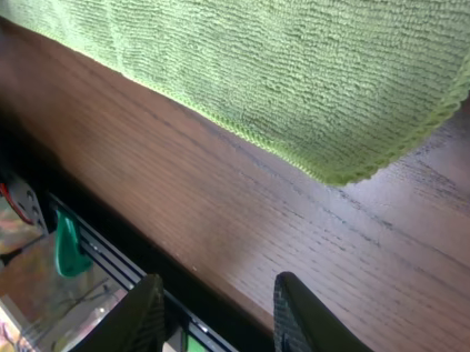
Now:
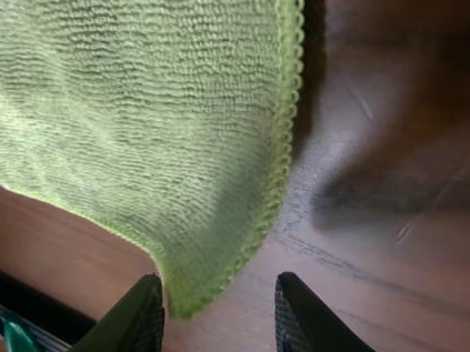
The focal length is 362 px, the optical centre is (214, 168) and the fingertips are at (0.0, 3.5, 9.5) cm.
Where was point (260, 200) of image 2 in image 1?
[433, 102]
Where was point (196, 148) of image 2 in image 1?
[369, 52]
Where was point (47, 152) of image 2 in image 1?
[195, 43]
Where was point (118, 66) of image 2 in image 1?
out of view
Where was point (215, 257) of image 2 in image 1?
[364, 149]
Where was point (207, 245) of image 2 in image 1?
[353, 142]
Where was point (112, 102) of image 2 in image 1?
out of view
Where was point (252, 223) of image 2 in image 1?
[418, 122]
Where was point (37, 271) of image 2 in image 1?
[107, 175]
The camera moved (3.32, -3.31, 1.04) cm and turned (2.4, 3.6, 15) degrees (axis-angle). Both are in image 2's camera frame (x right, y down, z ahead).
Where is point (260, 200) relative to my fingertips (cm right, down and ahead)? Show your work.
Same point in image 1: (433, 102)
Lens distortion: small
Without the rotation = (433, 102) rotated by (-2.4, -3.6, -15) degrees = (380, 70)
Disparity in y = 70 - 200 = -130 px
Pixels from centre = 70 - 168 = -98 px
Depth = (focal length * move down - pixels from centre * move ahead) / disparity = (362 * (-3.31) - (-98) * 1.04) / (-130) = (-1198.22 - (-101.92)) / (-130) = -1096.3 / (-130) = 8.4 cm
Right of the camera = (x - centre x) * depth / focal length = (260 - 214) * 8.4 / 362 = 1.1 cm
Down from the camera = (y - centre y) * depth / focal length = (200 - 168) * 8.4 / 362 = 0.7 cm
From the fingertips = (right, down, depth) - fingertips = (1.1, 0.7, 8.4) - (0.0, 3.5, 9.5) = (1.1, -2.8, -1.1) cm
Between the fingers? no
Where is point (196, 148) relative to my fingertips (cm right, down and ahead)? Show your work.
Same point in image 1: (369, 52)
Lens distortion: small
Without the rotation = (369, 52) rotated by (-2.4, -3.6, -15) degrees = (309, 39)
Disparity in x = 309 - 196 = 113 px
Pixels from centre = 309 - 214 = 95 px
Depth = (focal length * move right - pixels from centre * move ahead) / disparity = (362 * 3.32 - 95 * 1.04) / 113 = (1201.84 - 98.8) / 113 = 1103.04 / 113 = 9.8 cm
Right of the camera = (x - centre x) * depth / focal length = (196 - 214) * 9.8 / 362 = -0.5 cm
Down from the camera = (y - centre y) * depth / focal length = (148 - 168) * 9.8 / 362 = -0.5 cm
From the fingertips = (right, down, depth) - fingertips = (-0.5, -0.5, 9.8) - (0.0, 3.5, 9.5) = (-0.5, -4.0, 0.3) cm
Between the fingers? no
